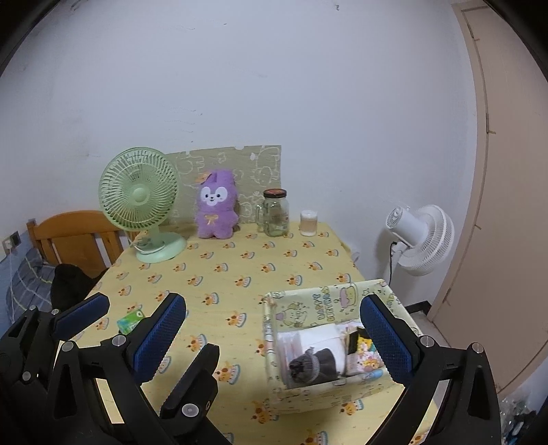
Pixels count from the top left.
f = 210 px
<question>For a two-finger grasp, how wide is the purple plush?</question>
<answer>Approximately 13 cm</answer>
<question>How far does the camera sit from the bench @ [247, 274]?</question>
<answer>Approximately 50 cm</answer>
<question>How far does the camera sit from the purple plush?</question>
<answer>Approximately 63 cm</answer>
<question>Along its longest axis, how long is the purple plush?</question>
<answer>Approximately 22 cm</answer>
